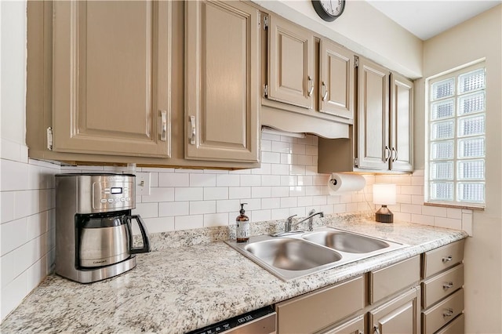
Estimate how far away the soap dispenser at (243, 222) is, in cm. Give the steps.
Edges: (242, 203), (242, 242)
Physical span ≈ 23.7 cm
Span in the image = 242 − 203 = 39 px
Focal length ≈ 240 px
Depth = focal length × physical span ÷ span in the image = 240 × 23.7 ÷ 39 = 145.8 cm
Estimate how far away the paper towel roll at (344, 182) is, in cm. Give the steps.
Edges: (327, 184), (365, 184)
Physical span ≈ 30.9 cm
Span in the image = 365 − 327 = 38 px
Depth = focal length × physical span ÷ span in the image = 240 × 30.9 ÷ 38 = 195.2 cm
